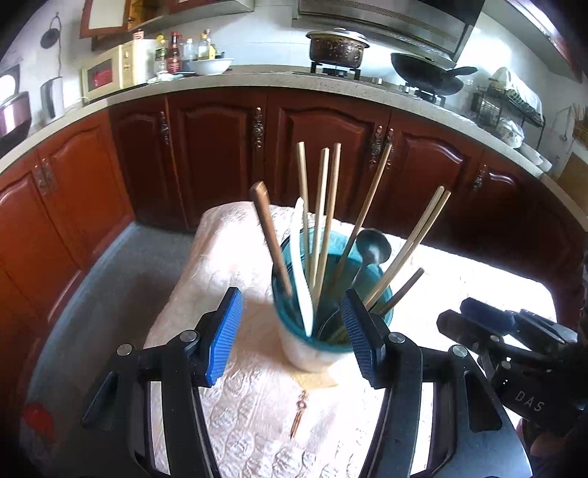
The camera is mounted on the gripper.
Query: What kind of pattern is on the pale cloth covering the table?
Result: A small floral print
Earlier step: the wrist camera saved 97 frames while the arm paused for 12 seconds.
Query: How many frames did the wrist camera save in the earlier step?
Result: The wrist camera saved 97 frames.
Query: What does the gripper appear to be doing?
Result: Handling utensils in a container
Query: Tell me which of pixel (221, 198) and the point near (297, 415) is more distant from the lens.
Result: pixel (221, 198)
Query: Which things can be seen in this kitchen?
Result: There is a container of utensils on a table, with wooden cabinets, a pot, a wok, a microwave and some bottles behind it.
